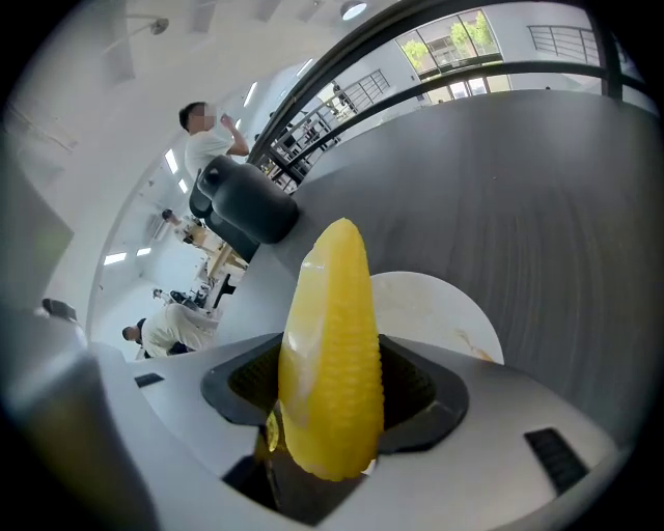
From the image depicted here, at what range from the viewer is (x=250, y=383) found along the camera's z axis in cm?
6.4

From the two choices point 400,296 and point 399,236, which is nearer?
point 400,296

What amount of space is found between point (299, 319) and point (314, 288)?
0.85 inches

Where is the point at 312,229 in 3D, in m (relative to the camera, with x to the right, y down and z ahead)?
(-0.038, -0.055, 0.274)

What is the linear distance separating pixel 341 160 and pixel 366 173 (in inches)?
6.69

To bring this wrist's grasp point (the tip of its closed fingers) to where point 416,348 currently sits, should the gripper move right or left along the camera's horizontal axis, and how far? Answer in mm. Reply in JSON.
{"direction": "right", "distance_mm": 54}

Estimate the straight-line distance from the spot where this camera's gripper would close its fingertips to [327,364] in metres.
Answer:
0.033

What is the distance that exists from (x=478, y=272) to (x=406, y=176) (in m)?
0.157

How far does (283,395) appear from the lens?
0.073 meters

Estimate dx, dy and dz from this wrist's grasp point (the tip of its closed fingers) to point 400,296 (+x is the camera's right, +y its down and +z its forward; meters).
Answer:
(0.058, -0.026, 0.008)

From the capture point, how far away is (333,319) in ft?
0.282

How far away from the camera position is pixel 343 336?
0.270ft

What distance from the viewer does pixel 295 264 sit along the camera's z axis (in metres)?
0.252

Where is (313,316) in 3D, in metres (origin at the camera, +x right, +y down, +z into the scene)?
(-0.012, 0.033, 0.089)

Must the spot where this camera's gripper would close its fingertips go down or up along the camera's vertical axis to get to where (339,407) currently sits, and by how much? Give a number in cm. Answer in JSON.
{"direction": "down", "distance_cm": 2.1}

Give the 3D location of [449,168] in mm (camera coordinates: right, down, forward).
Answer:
(138, -110, 146)

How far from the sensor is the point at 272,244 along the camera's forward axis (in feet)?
1.222

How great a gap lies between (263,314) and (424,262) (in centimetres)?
24.5

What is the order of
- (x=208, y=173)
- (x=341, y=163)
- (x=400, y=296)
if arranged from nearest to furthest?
(x=400, y=296), (x=208, y=173), (x=341, y=163)

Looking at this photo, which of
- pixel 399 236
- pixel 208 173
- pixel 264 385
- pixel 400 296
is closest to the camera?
pixel 264 385

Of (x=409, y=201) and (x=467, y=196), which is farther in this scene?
(x=409, y=201)

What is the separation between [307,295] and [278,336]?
3.5 centimetres

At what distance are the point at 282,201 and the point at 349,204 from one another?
6.43 inches

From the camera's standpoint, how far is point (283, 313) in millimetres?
207

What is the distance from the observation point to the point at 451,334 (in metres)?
0.082

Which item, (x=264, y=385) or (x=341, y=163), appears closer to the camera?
(x=264, y=385)

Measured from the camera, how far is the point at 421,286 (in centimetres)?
10.6
